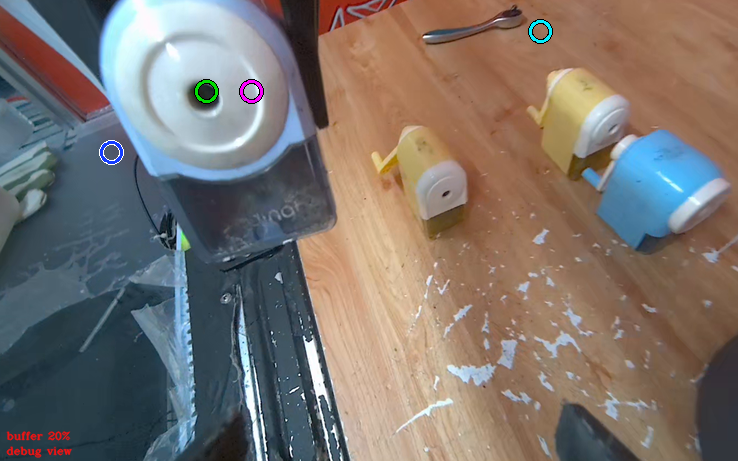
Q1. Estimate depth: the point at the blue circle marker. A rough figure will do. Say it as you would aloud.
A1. five hundred seventy-seven millimetres

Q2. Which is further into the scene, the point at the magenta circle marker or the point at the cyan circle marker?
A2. the point at the cyan circle marker

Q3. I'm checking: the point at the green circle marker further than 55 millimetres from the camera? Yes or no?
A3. yes

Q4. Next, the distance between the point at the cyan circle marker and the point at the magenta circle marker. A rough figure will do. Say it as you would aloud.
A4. five hundred fifty-one millimetres

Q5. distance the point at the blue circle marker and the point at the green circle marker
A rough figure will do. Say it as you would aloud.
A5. five hundred seventy-nine millimetres

